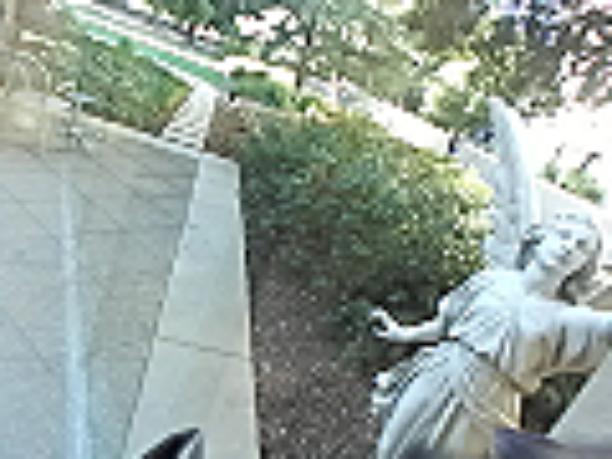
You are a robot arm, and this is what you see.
1. I'd like the distance from the camera to the white winged statue near column 476, row 349.
1.18 meters
2. What depth would a depth sensor at the camera report for pixel column 28, row 277?
1.31 meters
3. how far the white winged statue near column 476, row 349 from pixel column 267, row 425
0.82 meters
4. Range to pixel column 522, row 170?
1.34 meters
5. Which of pixel column 130, row 359 and pixel column 267, row 425 is at the greater distance from the camera?
Pixel column 267, row 425
6. Depth of pixel column 461, row 436 from the viewer?
1.20 meters
7. Using depth, how far is pixel column 461, row 436 from pixel column 522, row 170?
0.75 meters
8. Depth check: which is nearer the camera, pixel column 487, row 349 or pixel column 512, row 267?
Pixel column 487, row 349
